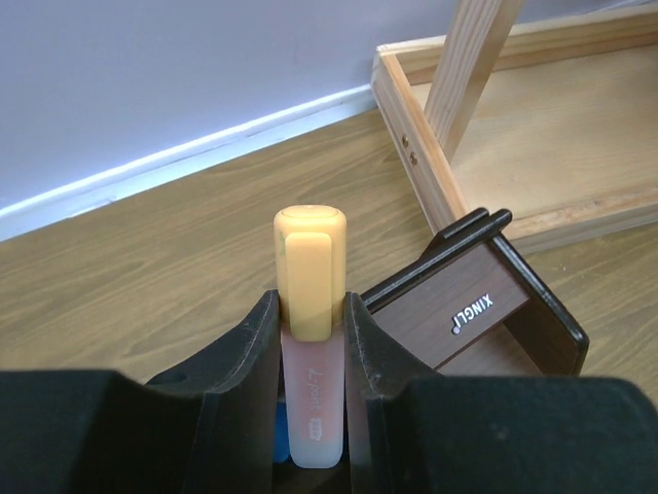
Operator: If you stretched a string from point (439, 331) straight to point (431, 113), how long would it be?
Robot: approx. 8.8 inches
Operator: how far away is point (66, 164) from the camera in this shot
Robot: approx. 14.6 inches
Operator: Can you tell me which is farther away, point (431, 113) or point (439, 331)?
Robot: point (431, 113)
Operator: What distance is point (561, 282) from the camera at?
Robot: approx. 14.2 inches
Operator: Give me the depth of point (637, 331).
Robot: approx. 13.5 inches
